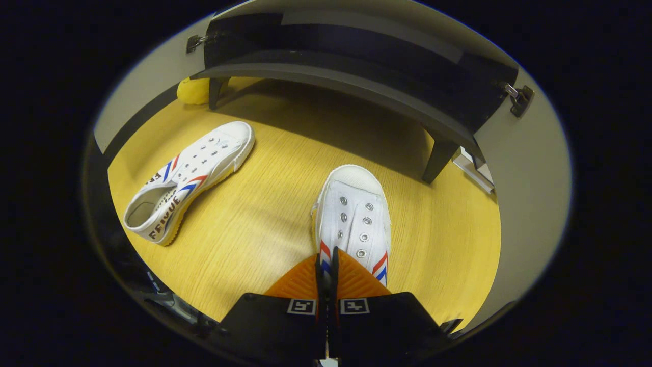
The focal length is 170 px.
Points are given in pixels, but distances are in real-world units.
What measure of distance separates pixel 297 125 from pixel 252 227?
19.7 cm

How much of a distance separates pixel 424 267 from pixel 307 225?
17.6 centimetres

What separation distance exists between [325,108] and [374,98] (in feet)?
0.563

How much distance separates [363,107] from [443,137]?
0.211 meters

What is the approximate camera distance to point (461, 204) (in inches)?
9.29

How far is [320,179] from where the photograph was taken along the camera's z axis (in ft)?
0.691

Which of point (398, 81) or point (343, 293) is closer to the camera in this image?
point (343, 293)

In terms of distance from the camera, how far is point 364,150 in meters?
0.251

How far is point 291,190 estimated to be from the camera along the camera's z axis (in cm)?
19.6

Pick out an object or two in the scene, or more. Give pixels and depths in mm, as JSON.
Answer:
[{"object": "white canvas shoe", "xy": [356, 214], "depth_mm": 155}]

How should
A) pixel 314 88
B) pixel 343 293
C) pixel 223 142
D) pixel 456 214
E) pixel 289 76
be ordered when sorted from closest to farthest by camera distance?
1. pixel 343 293
2. pixel 289 76
3. pixel 223 142
4. pixel 456 214
5. pixel 314 88

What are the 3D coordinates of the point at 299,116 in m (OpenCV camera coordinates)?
(-0.049, -0.147, 0.268)

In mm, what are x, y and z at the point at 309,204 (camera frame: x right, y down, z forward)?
(-20, 24, 191)

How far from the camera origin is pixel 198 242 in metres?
0.138

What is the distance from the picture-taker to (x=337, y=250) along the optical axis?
12.9 centimetres

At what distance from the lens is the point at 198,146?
16.0 cm

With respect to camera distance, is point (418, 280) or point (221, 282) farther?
point (418, 280)

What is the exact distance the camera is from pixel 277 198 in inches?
7.39
